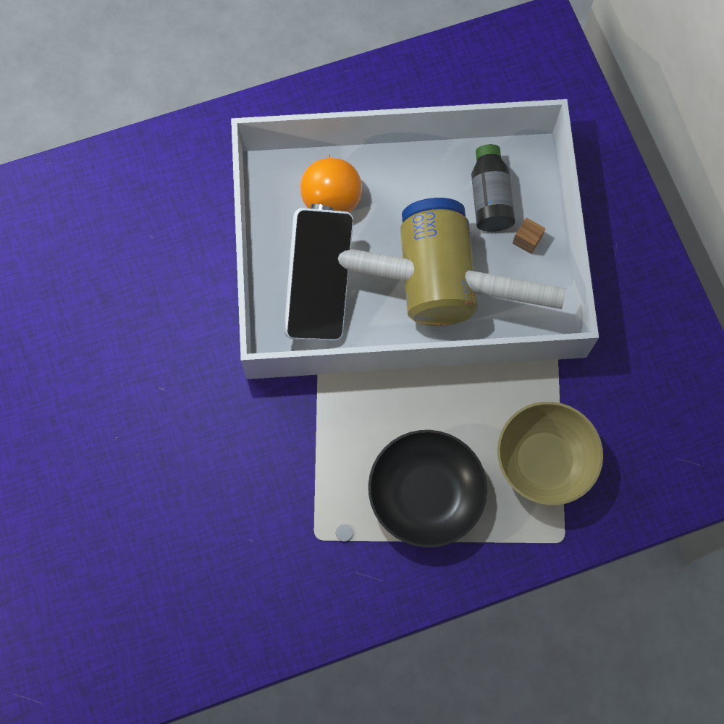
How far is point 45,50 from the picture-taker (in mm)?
2313

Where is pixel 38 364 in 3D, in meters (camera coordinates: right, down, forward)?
(-0.379, 0.003, 1.395)

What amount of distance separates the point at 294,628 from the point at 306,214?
461 millimetres

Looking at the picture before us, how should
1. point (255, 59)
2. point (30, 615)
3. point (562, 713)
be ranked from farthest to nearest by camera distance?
point (255, 59), point (562, 713), point (30, 615)

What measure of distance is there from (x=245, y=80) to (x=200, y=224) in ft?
3.038

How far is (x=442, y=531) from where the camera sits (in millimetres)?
1328

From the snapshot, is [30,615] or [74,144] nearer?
[30,615]

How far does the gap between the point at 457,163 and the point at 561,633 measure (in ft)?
2.945

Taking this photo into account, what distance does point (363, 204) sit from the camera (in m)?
1.455

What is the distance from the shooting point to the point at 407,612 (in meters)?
1.314

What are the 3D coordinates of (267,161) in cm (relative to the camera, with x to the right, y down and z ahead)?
(-11.7, -24.7, 147.1)

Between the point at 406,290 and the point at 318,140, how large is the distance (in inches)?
9.24

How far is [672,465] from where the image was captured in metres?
1.365

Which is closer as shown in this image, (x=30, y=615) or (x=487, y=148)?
(x=30, y=615)

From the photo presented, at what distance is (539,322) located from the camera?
1.412 metres

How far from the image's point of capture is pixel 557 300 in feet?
4.394

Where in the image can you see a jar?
[438,262]

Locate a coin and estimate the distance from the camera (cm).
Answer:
(344, 532), 133.6 cm

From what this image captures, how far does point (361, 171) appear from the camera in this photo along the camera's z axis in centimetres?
146.9
